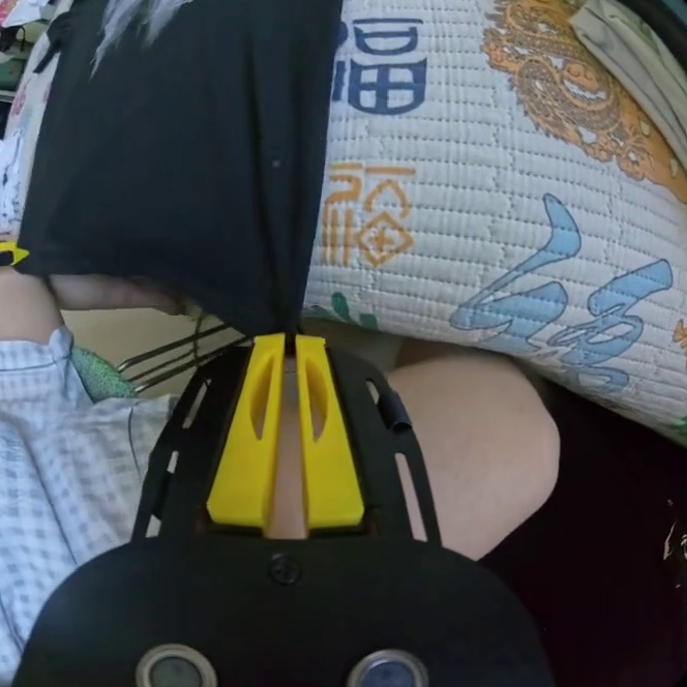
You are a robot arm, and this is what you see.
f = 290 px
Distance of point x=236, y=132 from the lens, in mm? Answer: I'd estimate 171mm.
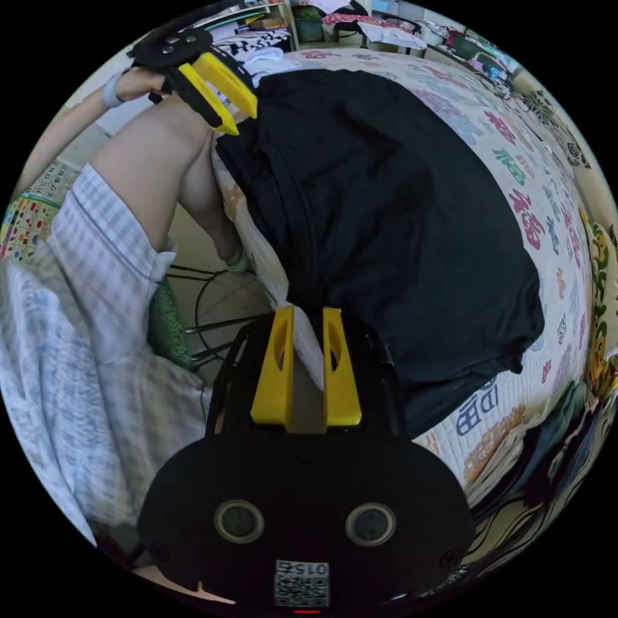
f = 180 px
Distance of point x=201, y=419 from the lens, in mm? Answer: I'd estimate 197mm.
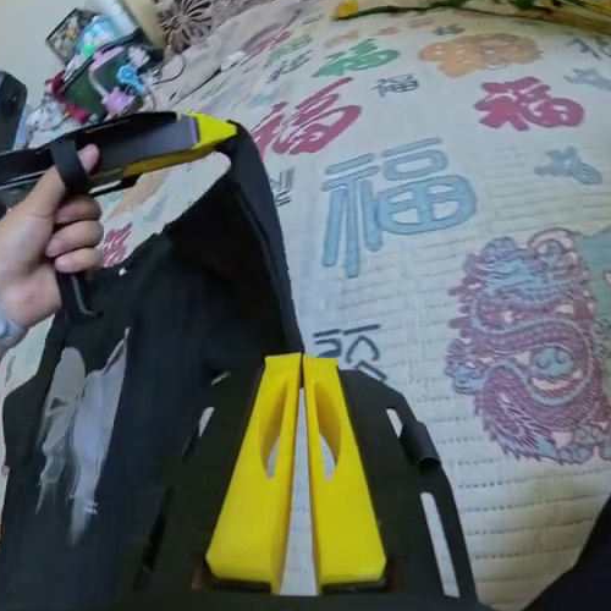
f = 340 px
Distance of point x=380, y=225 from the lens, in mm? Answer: I'd estimate 338mm.
